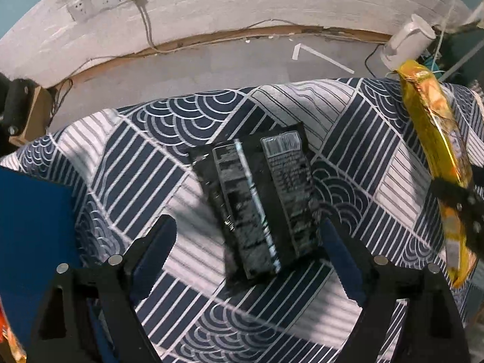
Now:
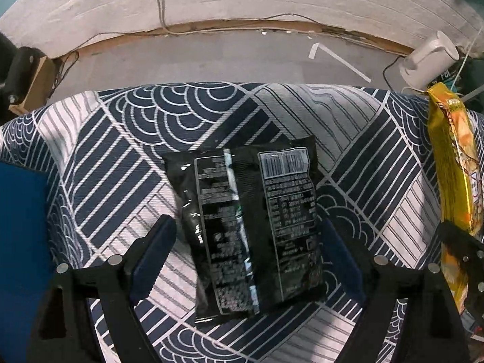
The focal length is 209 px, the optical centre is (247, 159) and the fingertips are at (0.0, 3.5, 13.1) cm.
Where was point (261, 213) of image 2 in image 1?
[269, 183]
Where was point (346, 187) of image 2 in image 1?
[336, 161]
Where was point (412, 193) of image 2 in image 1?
[396, 161]
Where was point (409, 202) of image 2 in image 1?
[395, 169]
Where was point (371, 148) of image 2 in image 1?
[351, 127]
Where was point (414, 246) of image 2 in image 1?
[409, 208]
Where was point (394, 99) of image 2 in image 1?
[366, 84]
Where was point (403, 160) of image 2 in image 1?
[382, 134]
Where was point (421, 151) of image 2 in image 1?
[398, 124]
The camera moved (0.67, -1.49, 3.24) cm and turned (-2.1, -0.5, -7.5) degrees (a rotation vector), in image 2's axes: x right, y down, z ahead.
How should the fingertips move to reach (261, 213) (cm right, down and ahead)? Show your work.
In image 1: (269, 183)
Lens distortion: small
Without the rotation = (269, 183) rotated by (2.1, 0.5, 7.5) degrees = (268, 178)
Shift in y = 178 - 213 = -35 px
Pixels from centre = 178 - 159 = 19 px
Depth = (focal length * move down - pixels from centre * move ahead) / shift = (209 * (-1.49) - 19 * 3.24) / (-35) = (-311.41 - 61.56) / (-35) = -372.97 / (-35) = 10.7 cm
Right of the camera = (x - centre x) * depth / focal length = (261 - 247) * 10.7 / 209 = 0.7 cm
Down from the camera = (y - centre y) * depth / focal length = (213 - 159) * 10.7 / 209 = 2.8 cm
From the fingertips = (right, down, depth) - fingertips = (0.7, 2.8, 10.7) - (0.0, 3.5, 13.1) = (0.7, -0.7, -2.4) cm
Between the fingers? maybe
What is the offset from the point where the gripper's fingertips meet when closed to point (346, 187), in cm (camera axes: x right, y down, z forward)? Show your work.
In image 1: (336, 161)
Lens distortion: too large to triangulate
Estimated depth ≈ 13.6 cm
Right of the camera ≈ 7.1 cm
Down from the camera ≈ 2.0 cm
From the fingertips = (right, down, depth) - fingertips = (7.1, 2.0, 13.6) - (0.0, 3.5, 13.1) = (7.1, -1.5, 0.5) cm
Between the fingers? no
